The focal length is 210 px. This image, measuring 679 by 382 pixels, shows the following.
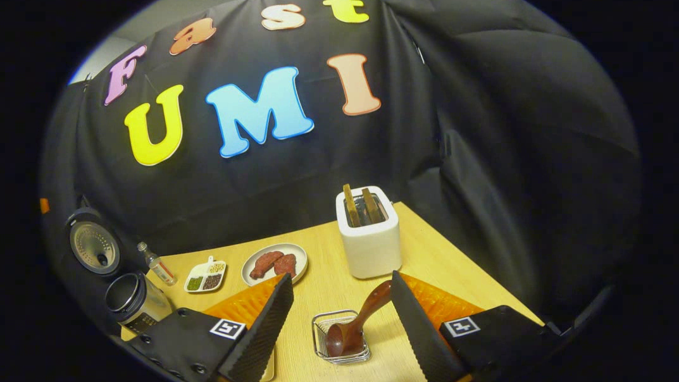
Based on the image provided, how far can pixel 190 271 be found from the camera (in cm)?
52.1

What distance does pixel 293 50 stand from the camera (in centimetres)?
60.6

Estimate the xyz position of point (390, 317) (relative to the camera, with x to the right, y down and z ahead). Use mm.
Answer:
(97, 277, 309)

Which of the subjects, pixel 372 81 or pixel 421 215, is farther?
pixel 421 215

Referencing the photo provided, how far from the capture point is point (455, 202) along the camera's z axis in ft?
2.575

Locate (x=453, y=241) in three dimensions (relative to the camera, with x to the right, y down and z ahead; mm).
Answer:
(528, 263, 807)

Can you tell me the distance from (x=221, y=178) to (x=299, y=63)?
0.579 m

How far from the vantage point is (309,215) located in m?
0.799

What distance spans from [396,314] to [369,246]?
17.1cm

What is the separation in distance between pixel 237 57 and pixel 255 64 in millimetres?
96

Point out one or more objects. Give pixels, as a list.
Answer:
- spoon [357, 320]

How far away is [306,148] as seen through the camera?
0.729 m

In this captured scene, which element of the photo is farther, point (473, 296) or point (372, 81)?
point (372, 81)

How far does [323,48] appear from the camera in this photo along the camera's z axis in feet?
2.097

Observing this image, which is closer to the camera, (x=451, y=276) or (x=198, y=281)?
(x=451, y=276)

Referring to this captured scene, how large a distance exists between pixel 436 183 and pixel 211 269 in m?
0.970

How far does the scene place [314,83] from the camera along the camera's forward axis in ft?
2.210

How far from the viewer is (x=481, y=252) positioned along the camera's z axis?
670 mm
